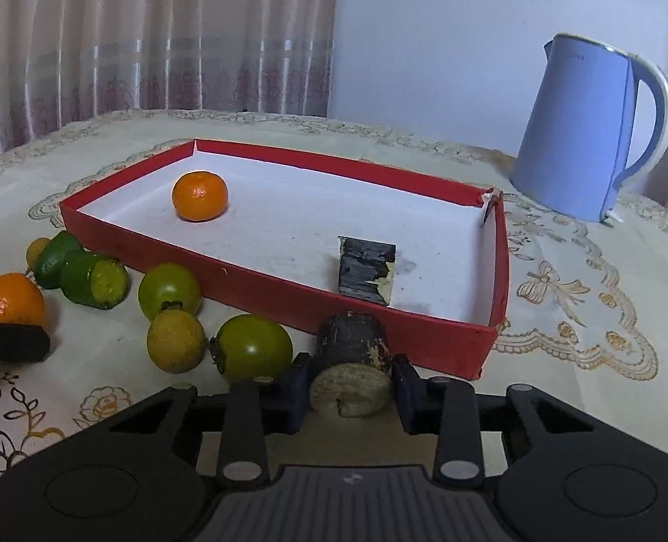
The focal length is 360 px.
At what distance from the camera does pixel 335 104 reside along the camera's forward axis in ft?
4.337

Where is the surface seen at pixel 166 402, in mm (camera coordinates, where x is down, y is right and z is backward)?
(32, -42, -81)

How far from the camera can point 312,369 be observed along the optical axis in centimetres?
12.5

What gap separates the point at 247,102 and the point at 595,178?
1121 millimetres

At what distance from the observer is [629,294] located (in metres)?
0.252

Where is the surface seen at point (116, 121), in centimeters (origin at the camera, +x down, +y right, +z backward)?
(-30.3, -44.7, -61.7)

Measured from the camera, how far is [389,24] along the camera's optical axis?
1.042 m

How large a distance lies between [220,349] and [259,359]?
17 millimetres

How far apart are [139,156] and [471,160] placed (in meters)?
0.483

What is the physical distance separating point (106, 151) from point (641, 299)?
2.224ft

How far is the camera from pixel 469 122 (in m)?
1.030

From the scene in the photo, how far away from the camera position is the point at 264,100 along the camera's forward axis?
3.993 ft

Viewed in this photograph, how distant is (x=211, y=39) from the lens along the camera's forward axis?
0.910 meters

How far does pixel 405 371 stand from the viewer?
0.113 meters

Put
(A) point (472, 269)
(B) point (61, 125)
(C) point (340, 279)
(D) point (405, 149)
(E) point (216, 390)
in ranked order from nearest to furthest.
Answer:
(E) point (216, 390) < (C) point (340, 279) < (A) point (472, 269) < (D) point (405, 149) < (B) point (61, 125)

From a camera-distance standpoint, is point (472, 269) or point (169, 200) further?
point (169, 200)

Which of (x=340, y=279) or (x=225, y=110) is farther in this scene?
(x=225, y=110)

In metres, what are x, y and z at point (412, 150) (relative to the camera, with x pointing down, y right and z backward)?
(-0.181, 0.116, -0.527)

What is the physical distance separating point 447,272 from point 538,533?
0.734 ft

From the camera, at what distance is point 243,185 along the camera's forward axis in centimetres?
34.8

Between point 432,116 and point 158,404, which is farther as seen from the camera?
point 432,116

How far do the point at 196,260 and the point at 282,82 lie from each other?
124.0 cm

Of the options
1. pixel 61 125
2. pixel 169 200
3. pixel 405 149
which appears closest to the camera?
pixel 169 200
